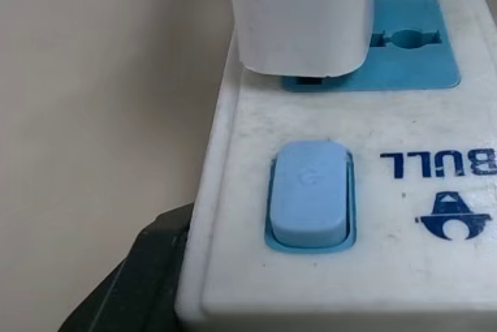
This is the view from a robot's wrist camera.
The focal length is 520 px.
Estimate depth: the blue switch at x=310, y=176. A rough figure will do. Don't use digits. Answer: Eight centimetres
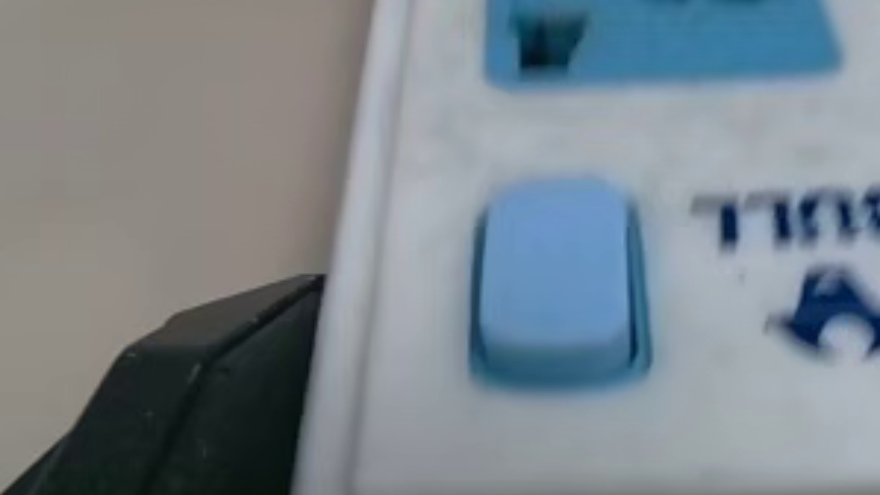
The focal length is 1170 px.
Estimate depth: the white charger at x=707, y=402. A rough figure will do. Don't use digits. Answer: Eight centimetres
